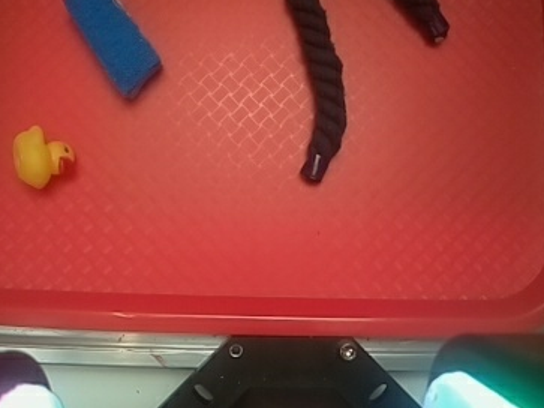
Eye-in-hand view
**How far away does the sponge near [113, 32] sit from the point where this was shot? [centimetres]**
26.1 centimetres

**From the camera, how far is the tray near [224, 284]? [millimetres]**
281 millimetres

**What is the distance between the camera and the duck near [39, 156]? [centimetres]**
25.2 centimetres

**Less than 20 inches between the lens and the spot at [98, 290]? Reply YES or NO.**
YES

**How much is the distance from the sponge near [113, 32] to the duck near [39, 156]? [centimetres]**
7.9 centimetres

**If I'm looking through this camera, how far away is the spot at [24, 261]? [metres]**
0.272 metres

